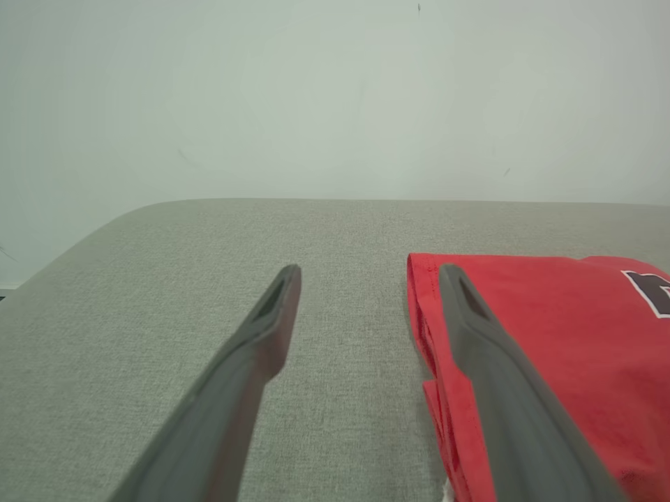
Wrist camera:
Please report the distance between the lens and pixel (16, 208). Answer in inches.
Close to 27.9in.
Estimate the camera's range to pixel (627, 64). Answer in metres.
Pixel (627, 64) sits about 0.516m away.
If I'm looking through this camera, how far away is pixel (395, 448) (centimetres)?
Roughly 17.5cm from the viewpoint.
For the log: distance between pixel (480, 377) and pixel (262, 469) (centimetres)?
Roughly 15.2cm in a straight line.
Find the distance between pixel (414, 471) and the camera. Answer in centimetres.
Its depth is about 16.5cm.
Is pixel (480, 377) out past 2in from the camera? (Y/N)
Y
